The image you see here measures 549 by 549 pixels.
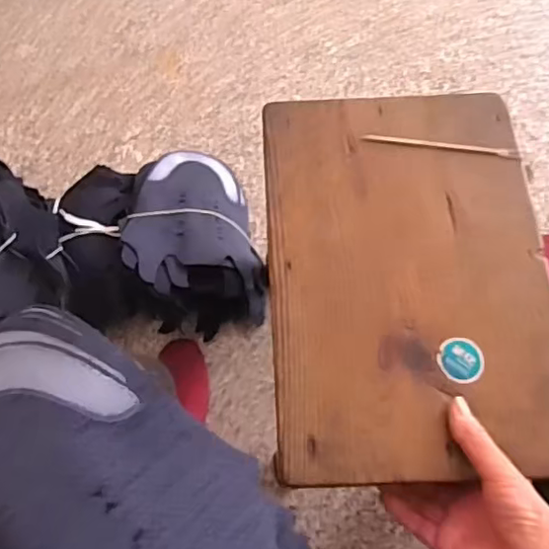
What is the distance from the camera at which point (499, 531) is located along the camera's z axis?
0.406 meters

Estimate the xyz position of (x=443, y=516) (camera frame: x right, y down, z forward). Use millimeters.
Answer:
(125, 178, 469)

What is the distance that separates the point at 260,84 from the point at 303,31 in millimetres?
144

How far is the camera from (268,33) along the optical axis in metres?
1.075

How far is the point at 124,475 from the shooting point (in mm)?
348

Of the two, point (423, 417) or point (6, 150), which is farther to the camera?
point (6, 150)

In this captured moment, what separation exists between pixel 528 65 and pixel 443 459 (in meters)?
0.865

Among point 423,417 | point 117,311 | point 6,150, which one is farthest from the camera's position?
point 6,150

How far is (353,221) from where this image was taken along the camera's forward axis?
51.3 cm

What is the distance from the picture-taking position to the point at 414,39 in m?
1.075

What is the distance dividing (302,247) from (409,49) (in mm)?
725

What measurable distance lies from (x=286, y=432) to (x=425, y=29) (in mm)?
898

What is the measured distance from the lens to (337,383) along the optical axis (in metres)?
0.467

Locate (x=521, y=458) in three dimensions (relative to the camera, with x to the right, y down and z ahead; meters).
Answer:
(0.176, 0.129, 0.450)

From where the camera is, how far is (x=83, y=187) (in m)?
0.890

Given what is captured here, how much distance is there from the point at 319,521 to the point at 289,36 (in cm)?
81.1

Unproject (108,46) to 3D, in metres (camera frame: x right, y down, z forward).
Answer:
(-0.312, -0.426, 1.055)

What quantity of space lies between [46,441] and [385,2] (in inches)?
40.97

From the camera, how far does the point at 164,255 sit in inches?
31.27

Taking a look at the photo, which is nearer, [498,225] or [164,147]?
[498,225]

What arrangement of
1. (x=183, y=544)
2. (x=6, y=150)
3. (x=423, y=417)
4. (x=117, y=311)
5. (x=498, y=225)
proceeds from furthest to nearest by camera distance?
(x=6, y=150) → (x=117, y=311) → (x=498, y=225) → (x=423, y=417) → (x=183, y=544)

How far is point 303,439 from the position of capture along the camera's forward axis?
0.456 meters
